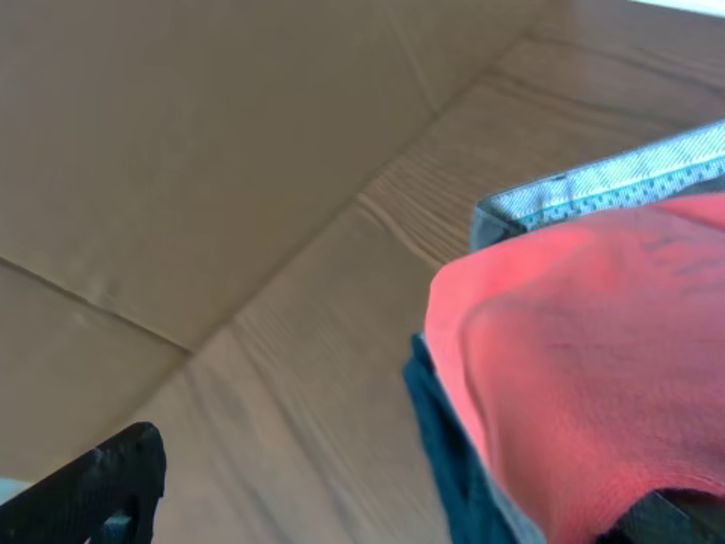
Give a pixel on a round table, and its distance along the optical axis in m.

No round table in view, so I can't say.

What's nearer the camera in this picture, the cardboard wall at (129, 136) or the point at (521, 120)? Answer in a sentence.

That would be the cardboard wall at (129, 136).

